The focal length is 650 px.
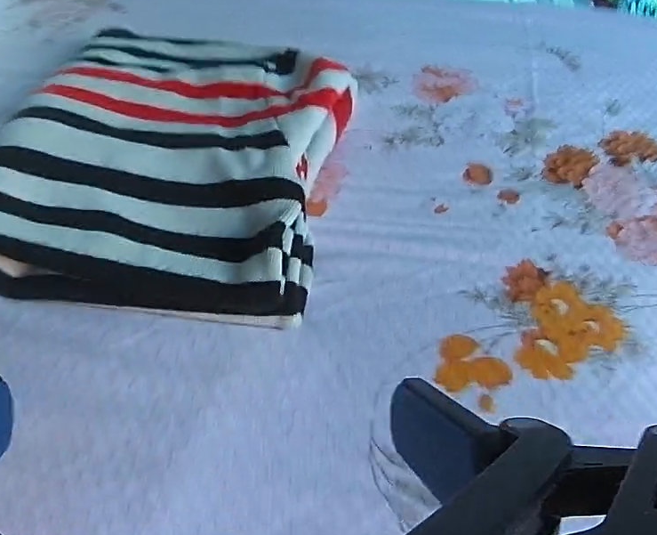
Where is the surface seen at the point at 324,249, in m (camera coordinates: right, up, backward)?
(-0.002, 0.010, -0.380)

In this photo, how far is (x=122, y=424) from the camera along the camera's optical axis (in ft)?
0.96

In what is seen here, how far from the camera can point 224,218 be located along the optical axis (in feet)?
1.11

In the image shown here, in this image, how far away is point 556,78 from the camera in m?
0.55

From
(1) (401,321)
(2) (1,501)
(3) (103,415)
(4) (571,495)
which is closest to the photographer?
(4) (571,495)

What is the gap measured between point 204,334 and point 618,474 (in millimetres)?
273

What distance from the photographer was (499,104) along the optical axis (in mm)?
515

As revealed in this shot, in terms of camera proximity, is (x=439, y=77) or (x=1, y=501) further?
(x=439, y=77)

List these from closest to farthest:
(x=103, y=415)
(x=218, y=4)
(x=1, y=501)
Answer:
(x=1, y=501) < (x=103, y=415) < (x=218, y=4)

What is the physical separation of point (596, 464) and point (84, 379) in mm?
277

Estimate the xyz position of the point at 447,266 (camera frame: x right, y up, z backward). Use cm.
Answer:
(6.8, 0.0, -37.4)

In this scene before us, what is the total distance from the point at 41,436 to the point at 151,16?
1.648ft

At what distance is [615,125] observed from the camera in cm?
49.2

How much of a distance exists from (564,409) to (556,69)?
0.37m

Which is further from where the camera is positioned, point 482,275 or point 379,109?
point 379,109

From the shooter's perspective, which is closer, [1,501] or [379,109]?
[1,501]

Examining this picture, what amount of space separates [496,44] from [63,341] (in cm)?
47.6

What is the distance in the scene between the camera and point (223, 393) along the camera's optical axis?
0.31 meters

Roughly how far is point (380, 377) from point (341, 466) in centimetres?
5.2

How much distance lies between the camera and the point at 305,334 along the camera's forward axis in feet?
1.10

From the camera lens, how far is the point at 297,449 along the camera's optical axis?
0.29m

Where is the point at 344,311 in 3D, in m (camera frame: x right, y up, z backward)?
(0.009, -0.023, -0.348)

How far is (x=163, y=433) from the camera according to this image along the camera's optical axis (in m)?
0.29
